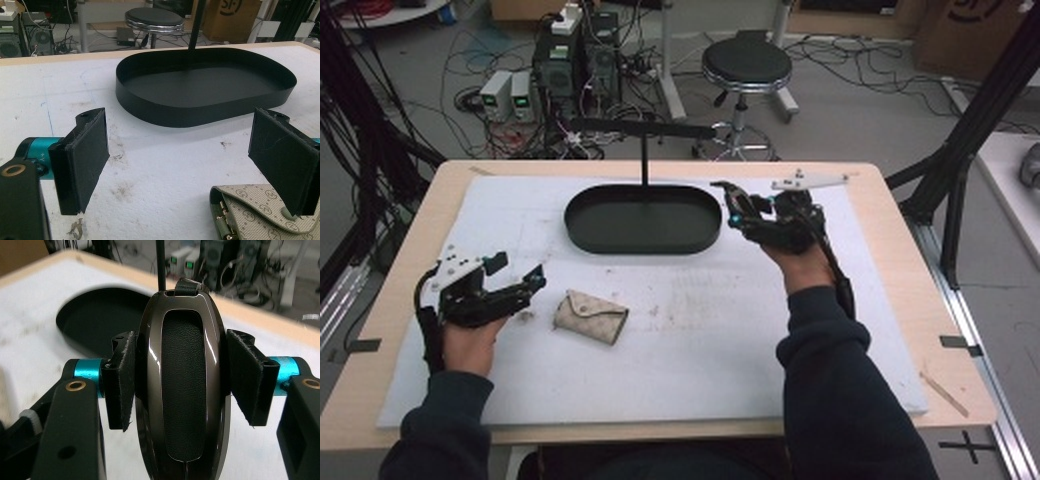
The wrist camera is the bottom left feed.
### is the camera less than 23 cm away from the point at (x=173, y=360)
Yes

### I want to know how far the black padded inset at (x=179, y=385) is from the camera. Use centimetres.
I'd say 9.4 cm.

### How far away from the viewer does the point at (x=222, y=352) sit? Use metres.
0.096 m.

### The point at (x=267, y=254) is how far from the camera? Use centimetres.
Approximately 163.8 cm.

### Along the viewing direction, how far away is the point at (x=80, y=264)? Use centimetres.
I'd say 54.6 cm.

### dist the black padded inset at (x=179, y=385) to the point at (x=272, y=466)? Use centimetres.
Somewhere around 19.2 cm.

